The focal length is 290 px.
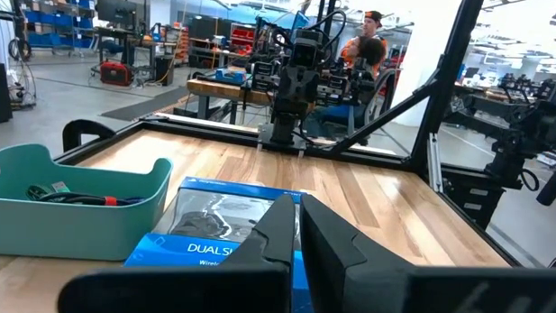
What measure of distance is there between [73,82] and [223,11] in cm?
272.8

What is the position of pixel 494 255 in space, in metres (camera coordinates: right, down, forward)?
(0.336, 0.154, 0.449)

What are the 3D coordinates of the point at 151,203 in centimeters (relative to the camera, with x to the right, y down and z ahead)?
(-13.6, 5.1, 31.3)

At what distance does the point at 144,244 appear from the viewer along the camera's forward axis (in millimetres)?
264

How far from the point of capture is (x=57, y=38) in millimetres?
4774

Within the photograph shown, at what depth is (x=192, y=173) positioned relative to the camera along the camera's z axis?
55.9 cm

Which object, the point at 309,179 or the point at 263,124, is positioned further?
the point at 263,124

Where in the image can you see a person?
(371,42)

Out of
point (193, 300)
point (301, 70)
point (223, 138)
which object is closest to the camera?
point (193, 300)

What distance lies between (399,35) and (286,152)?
16.208 ft

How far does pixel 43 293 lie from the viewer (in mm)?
270

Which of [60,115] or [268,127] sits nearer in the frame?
[268,127]

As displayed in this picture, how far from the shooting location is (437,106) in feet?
2.298

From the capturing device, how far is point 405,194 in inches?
24.52

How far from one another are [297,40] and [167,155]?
368mm

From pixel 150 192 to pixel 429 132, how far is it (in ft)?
2.127

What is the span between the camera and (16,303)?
257mm

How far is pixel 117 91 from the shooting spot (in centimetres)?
459.9
